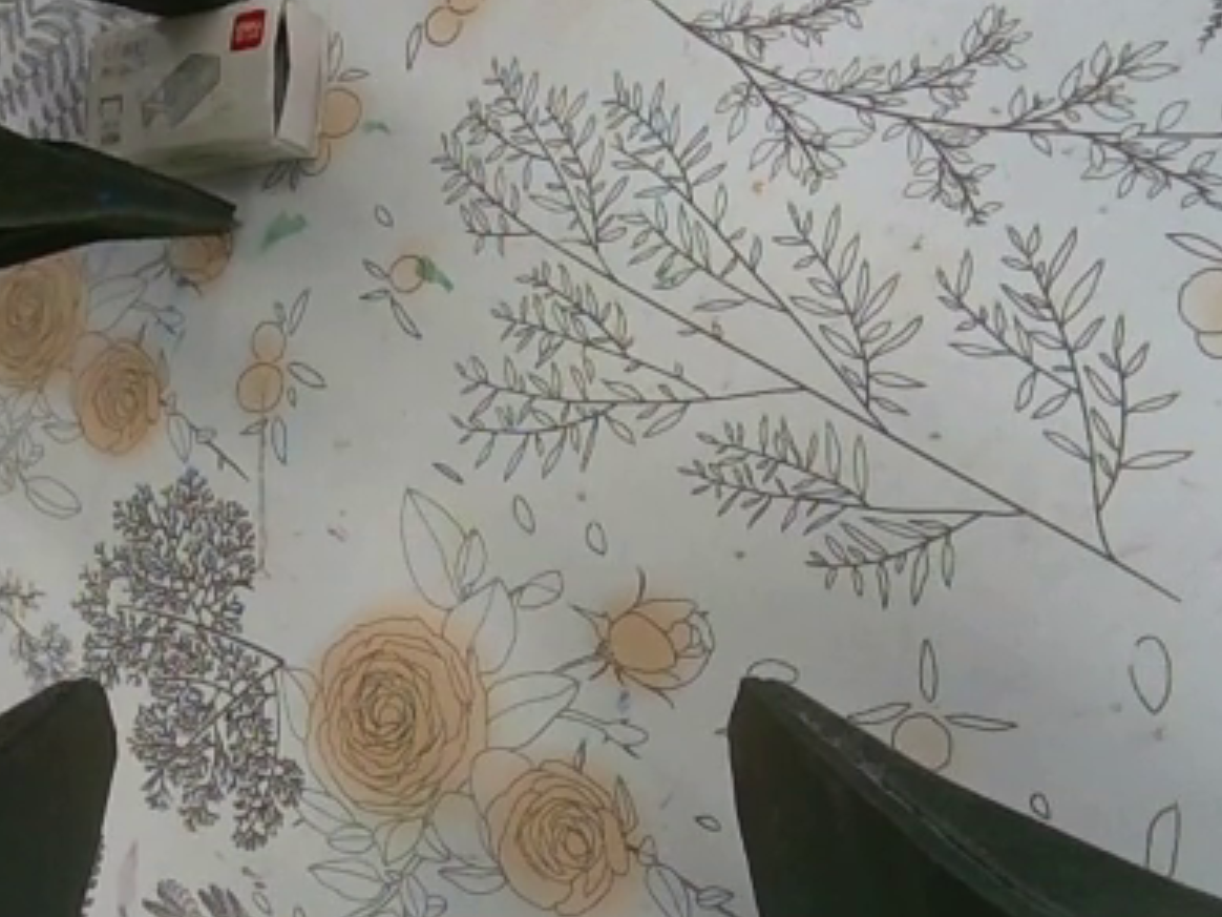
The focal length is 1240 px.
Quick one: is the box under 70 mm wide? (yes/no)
yes
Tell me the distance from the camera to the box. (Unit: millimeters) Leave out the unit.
261
